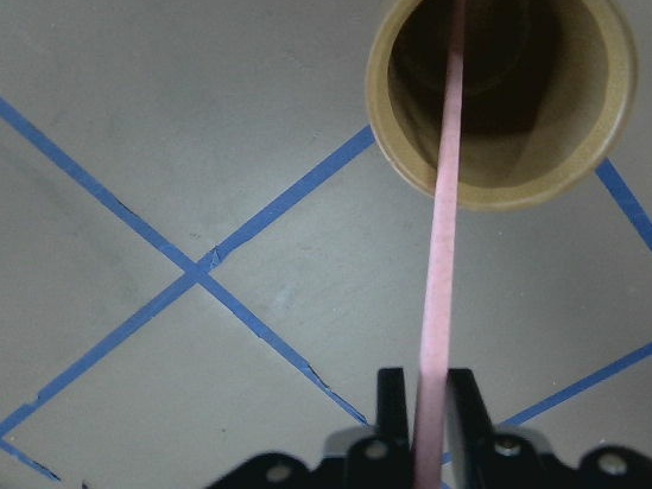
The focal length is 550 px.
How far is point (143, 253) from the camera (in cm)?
34.7
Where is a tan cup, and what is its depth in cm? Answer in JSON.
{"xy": [550, 55], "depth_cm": 23.9}
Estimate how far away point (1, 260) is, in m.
0.35
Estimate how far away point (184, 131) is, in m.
0.31
